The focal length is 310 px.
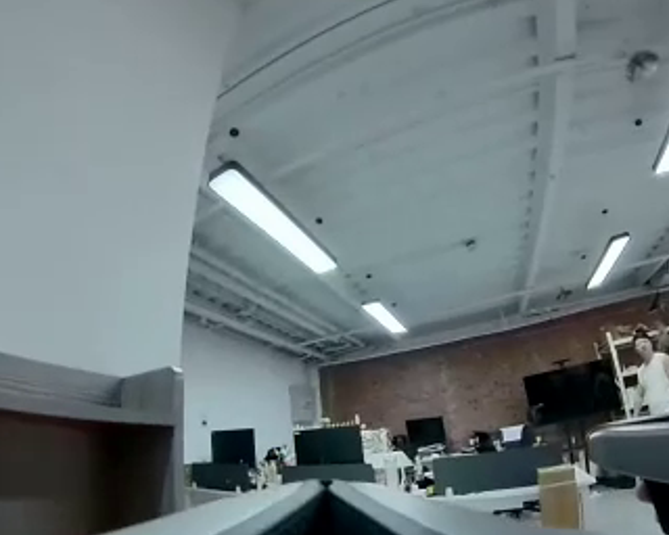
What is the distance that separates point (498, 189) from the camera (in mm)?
2439

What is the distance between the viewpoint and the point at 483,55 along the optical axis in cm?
151.1

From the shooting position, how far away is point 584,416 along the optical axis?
330.6cm

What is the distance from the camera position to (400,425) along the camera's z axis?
4.321 meters

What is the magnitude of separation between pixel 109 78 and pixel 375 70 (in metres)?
1.470

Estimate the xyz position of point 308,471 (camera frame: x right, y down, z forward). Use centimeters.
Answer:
(-19.6, 156.5, 208.7)

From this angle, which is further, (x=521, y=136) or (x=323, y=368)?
(x=323, y=368)

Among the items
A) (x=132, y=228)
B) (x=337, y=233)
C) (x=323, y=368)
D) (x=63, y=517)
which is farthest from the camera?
(x=323, y=368)

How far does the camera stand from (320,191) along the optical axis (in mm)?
2340

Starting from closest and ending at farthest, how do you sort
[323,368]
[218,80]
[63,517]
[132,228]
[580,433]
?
[63,517], [132,228], [218,80], [580,433], [323,368]

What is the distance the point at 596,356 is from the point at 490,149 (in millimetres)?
3734

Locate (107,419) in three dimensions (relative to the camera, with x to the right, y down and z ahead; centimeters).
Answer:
(-19.0, 11.9, 20.4)

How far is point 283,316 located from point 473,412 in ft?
10.070

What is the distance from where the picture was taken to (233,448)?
2619 millimetres

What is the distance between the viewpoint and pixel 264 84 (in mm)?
1604

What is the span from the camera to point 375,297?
4032 mm

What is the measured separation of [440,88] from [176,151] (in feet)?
5.417

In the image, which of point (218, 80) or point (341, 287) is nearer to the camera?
point (218, 80)

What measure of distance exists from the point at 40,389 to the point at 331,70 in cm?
174.8

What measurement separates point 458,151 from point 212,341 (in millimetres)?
3512

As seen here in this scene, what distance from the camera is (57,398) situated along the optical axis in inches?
9.81

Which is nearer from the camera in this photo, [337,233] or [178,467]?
[178,467]

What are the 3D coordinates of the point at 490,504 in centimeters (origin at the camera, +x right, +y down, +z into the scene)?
(97.4, 139.5, 145.5)
